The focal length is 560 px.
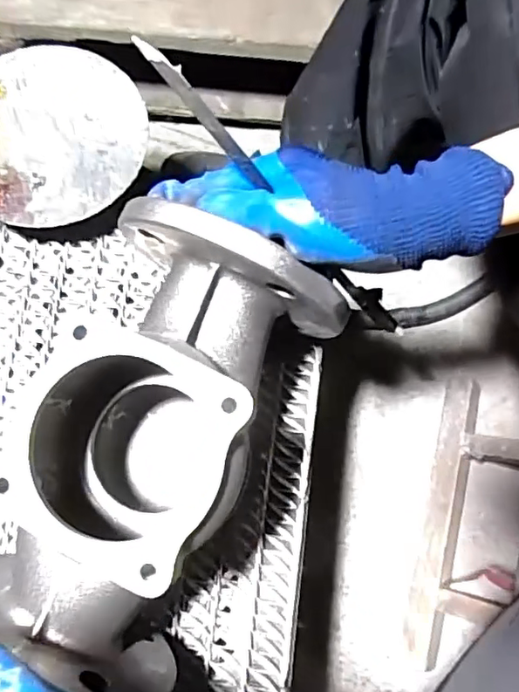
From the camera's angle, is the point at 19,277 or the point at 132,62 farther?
the point at 132,62

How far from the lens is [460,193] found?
0.948ft

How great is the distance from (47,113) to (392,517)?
0.54 meters

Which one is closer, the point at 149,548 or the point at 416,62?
the point at 149,548

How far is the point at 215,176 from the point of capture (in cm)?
32.8

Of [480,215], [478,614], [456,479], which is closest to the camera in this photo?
[480,215]

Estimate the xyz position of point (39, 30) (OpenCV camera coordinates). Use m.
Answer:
(-0.235, -0.335, 0.594)

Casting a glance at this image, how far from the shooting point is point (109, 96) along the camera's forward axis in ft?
1.55

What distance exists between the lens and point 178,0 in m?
0.62

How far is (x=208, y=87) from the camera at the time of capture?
717 mm

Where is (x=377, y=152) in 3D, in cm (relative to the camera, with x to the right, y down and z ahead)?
(9.9, -16.5, 49.8)

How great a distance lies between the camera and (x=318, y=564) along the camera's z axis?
0.62m

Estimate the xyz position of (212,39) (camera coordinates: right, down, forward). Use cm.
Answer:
(-5.2, -32.7, 61.4)

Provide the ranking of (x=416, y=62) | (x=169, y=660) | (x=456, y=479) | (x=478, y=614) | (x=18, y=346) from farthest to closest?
1. (x=456, y=479)
2. (x=478, y=614)
3. (x=18, y=346)
4. (x=416, y=62)
5. (x=169, y=660)

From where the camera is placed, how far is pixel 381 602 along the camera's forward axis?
62.3 centimetres

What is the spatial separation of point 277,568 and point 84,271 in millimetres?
292

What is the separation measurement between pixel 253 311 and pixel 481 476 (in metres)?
0.45

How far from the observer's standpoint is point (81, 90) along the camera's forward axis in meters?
0.47

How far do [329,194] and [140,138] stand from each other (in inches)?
9.63

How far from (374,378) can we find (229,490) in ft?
1.32

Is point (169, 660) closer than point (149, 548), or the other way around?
point (149, 548)

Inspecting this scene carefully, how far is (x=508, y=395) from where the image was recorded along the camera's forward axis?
69.9 centimetres

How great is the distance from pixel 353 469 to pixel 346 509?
0.04 meters
